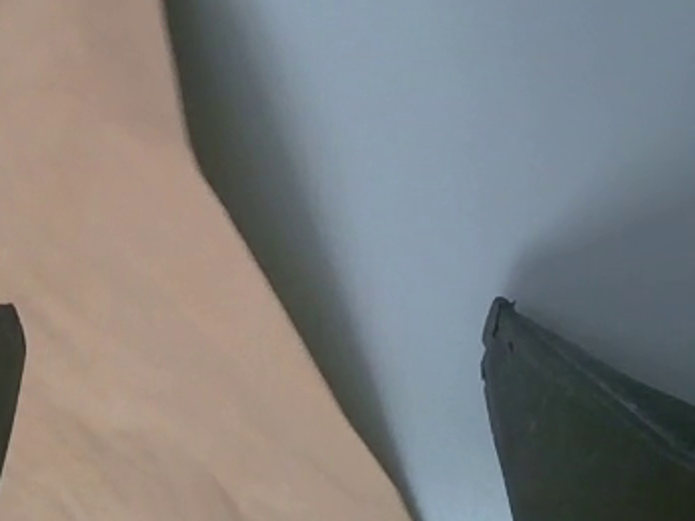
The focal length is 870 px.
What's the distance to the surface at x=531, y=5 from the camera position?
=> approx. 131 millimetres
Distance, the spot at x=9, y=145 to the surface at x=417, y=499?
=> approx. 140 millimetres
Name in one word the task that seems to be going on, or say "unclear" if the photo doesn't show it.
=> Unclear
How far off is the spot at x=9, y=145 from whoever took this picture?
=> approx. 224 millimetres
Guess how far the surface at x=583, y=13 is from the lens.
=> approx. 126 millimetres
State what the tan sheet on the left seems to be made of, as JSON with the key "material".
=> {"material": "paper"}
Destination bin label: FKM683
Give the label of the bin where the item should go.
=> Bin FKM683
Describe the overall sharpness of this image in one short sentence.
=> The image is somewhat soft and slightly blurry.
